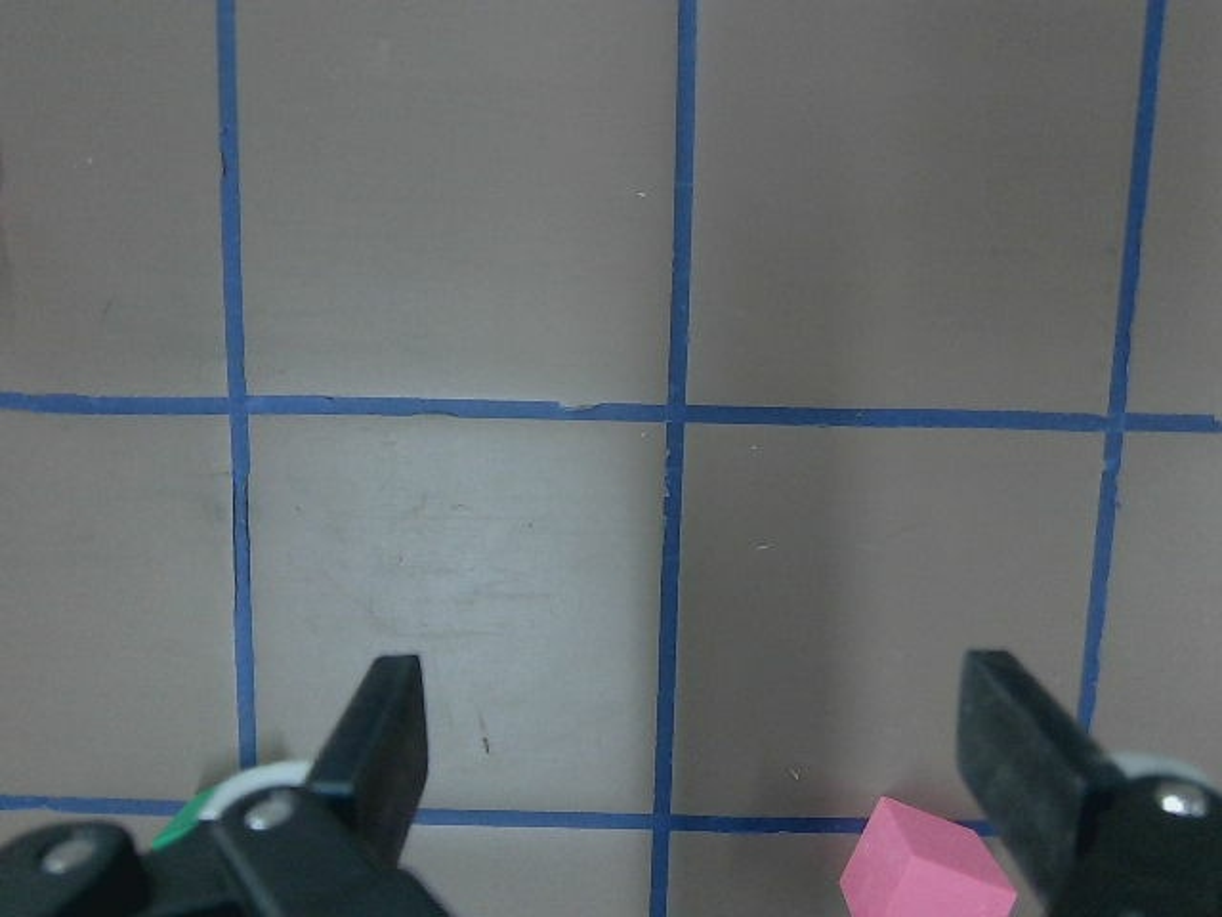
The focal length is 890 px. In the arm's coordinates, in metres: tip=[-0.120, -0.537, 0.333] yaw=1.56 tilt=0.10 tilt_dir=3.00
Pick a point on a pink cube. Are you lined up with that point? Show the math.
Pink cube: pixel (928, 868)
Where the gripper would land: (655, 460)
Gap right in the image ≈ 0.133 m
Gap up in the image ≈ -0.203 m
Image right, in the arm's axes = (cos(yaw), sin(yaw)) = (cos(1.56), sin(1.56)) = (0.011, 1.000)
Image up, in the arm's axes = (-sin(yaw), cos(yaw)) = (-1.000, 0.011)
Move = gap right × image right + gap up × image up = 0.133 × (0.011, 1.000) + (-0.203) × (-1.000, 0.011) = (0.204, 0.131) m
New position = tip + move = (-0.120, -0.537) + (0.204, 0.131) = (0.084, -0.406) m
Distance to move = √(0.204² + 0.131²) = 0.242 m
Lined up (within 0.02 m)? 0.242 ≥ 0.02, so no
